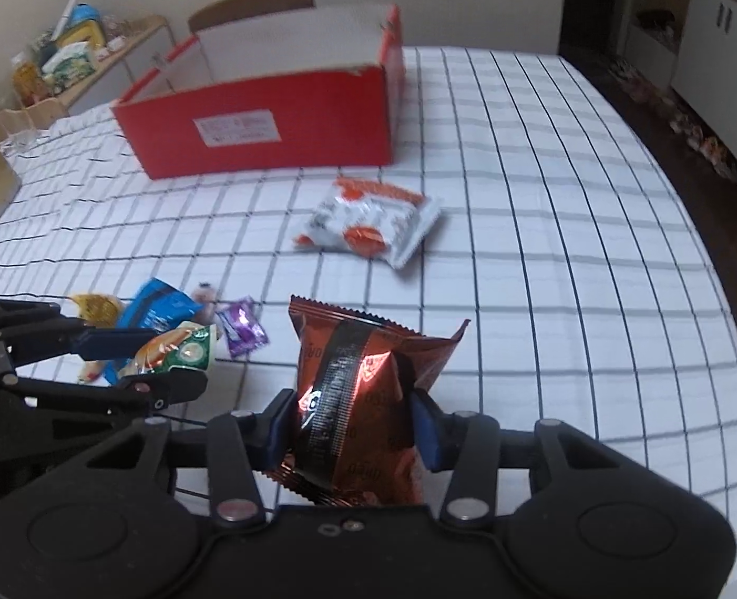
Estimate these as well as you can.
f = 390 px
The actual distance between the copper-brown snack bag seen at column 357, row 395 and point column 218, row 23 is close to 131.5 centimetres.
The actual distance between point column 72, row 171 and point column 539, row 244 is close to 63.0 centimetres.
The actual distance between point column 341, row 45 and point column 154, row 426 is close to 49.7 centimetres.
